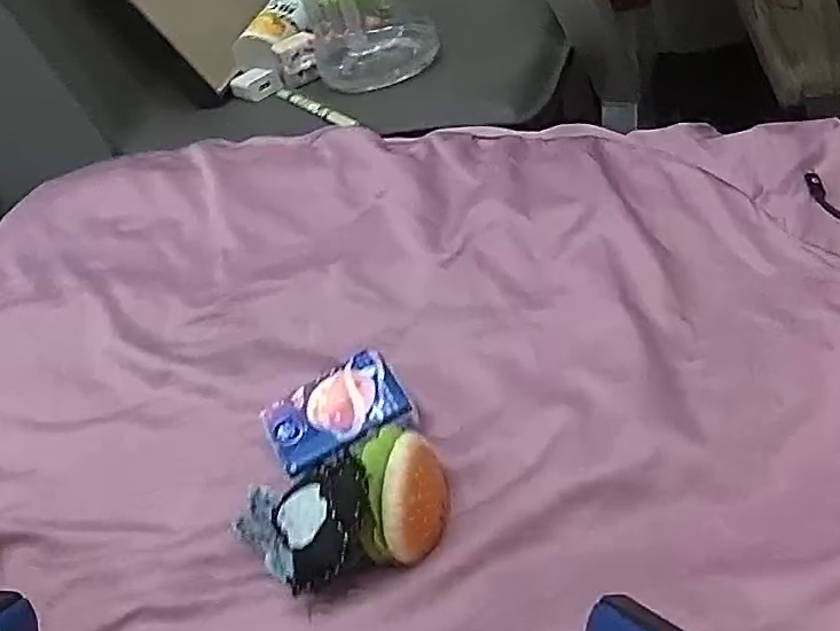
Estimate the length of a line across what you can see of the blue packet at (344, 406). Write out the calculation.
Real span ≈ 7.3 cm
Edges: (271, 445), (397, 379)
Apparent span = √((397 - 271)² + (445 - 379)²) = 142 px
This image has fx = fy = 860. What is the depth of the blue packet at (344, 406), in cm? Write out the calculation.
Depth = focal length × real span / apparent span = 860 × 7.3 / 142 = 44.2 cm
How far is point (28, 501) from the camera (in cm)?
51.6
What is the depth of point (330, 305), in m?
0.528
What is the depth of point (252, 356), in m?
0.523
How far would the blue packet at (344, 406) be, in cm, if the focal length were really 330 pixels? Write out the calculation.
Depth = focal length × real span / apparent span = 330 × 7.3 / 142 = 17.0 cm
